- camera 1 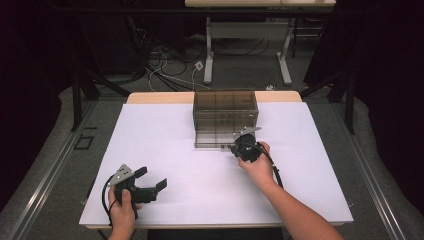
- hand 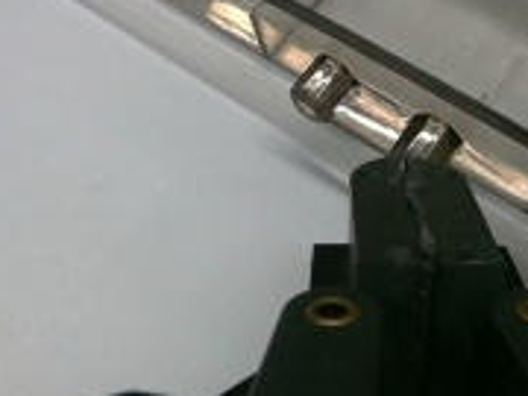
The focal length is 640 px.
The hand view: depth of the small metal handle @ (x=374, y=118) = 13.4 centimetres
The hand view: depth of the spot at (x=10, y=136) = 16.0 centimetres
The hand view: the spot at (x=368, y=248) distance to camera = 7.4 centimetres
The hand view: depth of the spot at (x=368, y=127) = 13.7 centimetres
